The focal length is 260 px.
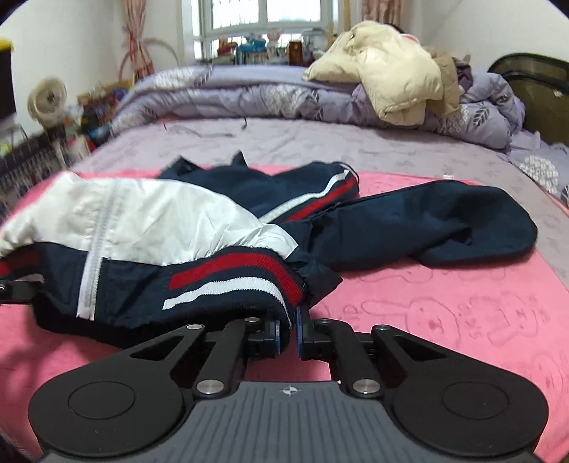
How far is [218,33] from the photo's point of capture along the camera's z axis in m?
2.273

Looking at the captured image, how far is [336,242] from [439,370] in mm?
223

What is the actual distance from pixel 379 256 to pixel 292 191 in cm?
14.9

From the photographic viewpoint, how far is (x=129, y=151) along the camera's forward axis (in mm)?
715

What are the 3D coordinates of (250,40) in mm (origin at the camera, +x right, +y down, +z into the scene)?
(-438, -2287, 2294)

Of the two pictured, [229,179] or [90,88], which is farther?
[90,88]

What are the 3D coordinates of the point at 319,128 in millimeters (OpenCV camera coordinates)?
(98, -388, 814)

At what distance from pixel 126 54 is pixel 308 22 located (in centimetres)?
195.2

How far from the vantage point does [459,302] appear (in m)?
0.249

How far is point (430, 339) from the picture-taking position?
213 millimetres

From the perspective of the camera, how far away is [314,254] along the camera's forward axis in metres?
0.273

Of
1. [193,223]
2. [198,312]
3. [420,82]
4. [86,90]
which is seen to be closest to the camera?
[198,312]

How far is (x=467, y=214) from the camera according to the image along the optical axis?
13.19 inches

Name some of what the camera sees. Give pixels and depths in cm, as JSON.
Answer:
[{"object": "jacket", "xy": [149, 228], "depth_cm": 16.2}]

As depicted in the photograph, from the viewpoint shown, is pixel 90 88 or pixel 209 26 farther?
pixel 209 26

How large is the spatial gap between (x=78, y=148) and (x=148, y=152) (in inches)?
50.54

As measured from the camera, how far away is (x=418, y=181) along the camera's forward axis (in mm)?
517

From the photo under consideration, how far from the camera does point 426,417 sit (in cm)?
4.2
